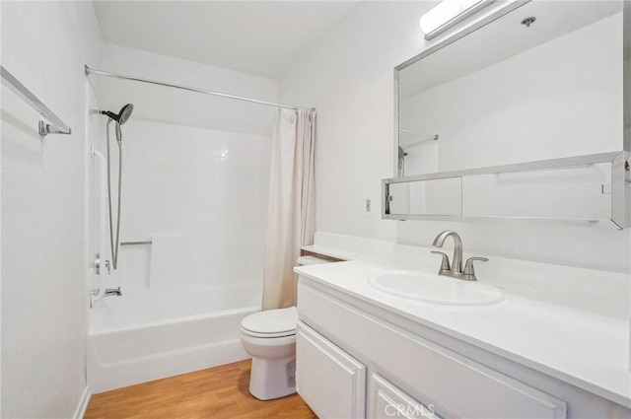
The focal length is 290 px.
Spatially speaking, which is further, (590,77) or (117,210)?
(117,210)

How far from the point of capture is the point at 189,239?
9.04 feet

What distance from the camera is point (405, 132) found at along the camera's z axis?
5.16ft

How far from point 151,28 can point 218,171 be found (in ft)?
4.00

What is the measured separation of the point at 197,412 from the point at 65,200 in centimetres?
132

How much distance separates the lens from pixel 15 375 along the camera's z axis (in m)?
0.87

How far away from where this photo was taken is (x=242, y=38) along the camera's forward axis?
7.61 ft

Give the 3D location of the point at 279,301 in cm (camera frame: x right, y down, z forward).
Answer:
(-28, 70, 224)

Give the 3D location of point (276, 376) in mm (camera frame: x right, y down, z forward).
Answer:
(-238, 1017, 1791)

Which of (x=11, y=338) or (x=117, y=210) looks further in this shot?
(x=117, y=210)

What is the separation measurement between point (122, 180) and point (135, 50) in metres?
1.10

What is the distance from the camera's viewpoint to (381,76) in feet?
5.78

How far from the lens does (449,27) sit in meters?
1.37

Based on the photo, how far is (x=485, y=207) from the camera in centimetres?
120

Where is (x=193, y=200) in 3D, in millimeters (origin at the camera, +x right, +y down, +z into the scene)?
(-1149, -84, 2770)

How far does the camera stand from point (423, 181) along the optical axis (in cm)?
146

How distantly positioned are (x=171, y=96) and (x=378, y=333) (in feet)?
8.68

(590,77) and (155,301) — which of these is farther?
(155,301)

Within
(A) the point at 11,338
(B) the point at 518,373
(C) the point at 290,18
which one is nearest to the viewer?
(B) the point at 518,373

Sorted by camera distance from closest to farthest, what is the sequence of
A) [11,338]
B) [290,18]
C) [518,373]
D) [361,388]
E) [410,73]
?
[518,373]
[11,338]
[361,388]
[410,73]
[290,18]

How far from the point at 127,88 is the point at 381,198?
229 cm

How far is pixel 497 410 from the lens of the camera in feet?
2.19

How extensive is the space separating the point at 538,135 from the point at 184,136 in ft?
8.66
